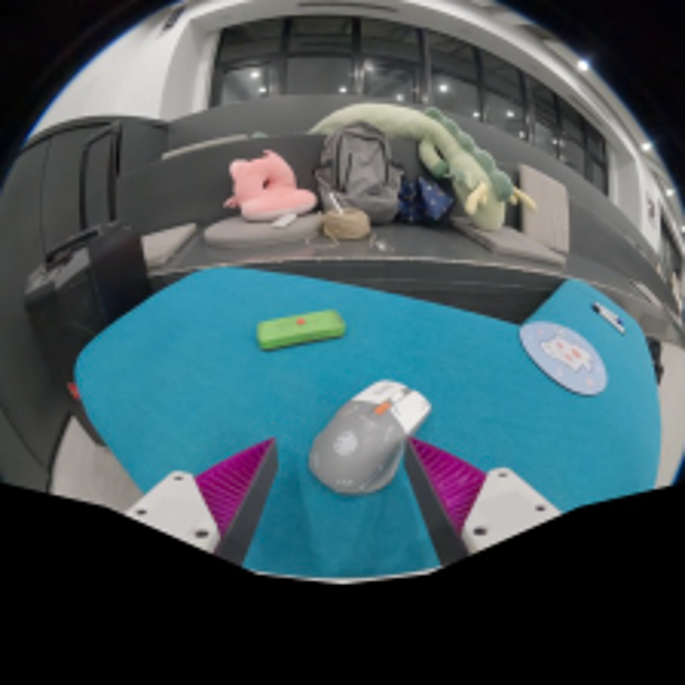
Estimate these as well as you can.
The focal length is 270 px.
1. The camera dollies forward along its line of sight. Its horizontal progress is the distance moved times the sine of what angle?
54 deg.
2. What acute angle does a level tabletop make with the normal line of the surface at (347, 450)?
66 deg.
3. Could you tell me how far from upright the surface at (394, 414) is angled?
68 deg.
